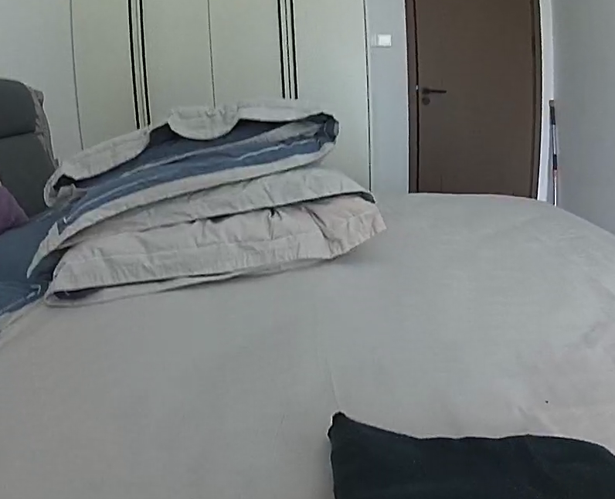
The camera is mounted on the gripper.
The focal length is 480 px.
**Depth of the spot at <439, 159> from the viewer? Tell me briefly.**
Seen from the camera, the spot at <439, 159> lies at a depth of 121.3 in.

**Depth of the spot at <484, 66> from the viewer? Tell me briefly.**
Seen from the camera, the spot at <484, 66> lies at a depth of 114.8 in.

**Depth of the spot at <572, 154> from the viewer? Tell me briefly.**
Seen from the camera, the spot at <572, 154> lies at a depth of 106.7 in.

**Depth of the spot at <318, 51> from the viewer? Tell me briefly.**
Seen from the camera, the spot at <318, 51> lies at a depth of 96.7 in.

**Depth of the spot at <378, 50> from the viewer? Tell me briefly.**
Seen from the camera, the spot at <378, 50> lies at a depth of 111.1 in.

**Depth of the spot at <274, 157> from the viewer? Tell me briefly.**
Seen from the camera, the spot at <274, 157> lies at a depth of 38.9 in.

